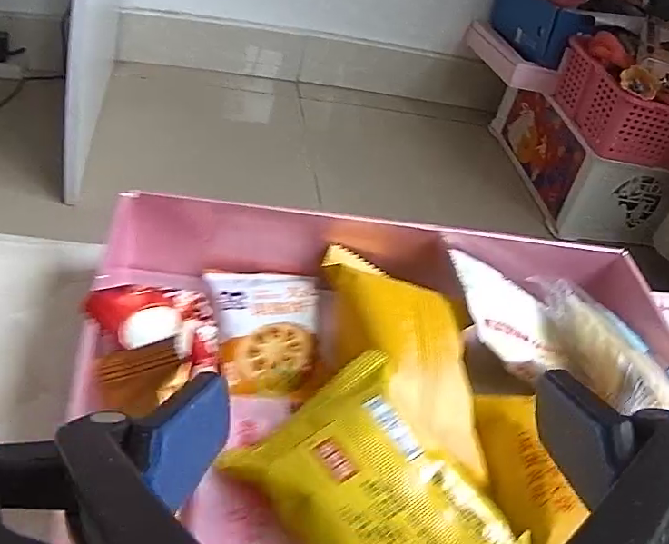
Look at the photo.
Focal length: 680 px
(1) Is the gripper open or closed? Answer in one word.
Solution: Open
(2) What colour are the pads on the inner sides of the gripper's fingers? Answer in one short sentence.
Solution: The pads are dark blue.
(3) I need the actual distance from the surface at (367, 231) to the box seen at (243, 236), not the on-screen one. In millimetres, please. Roughly is fine.
Solution: 56 mm.
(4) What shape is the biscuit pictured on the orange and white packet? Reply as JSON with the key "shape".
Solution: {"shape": "round"}
(5) How far is the surface at (113, 163) from me, looking through this camera (millimetres)? Roughly is fine.
Solution: 891 mm.
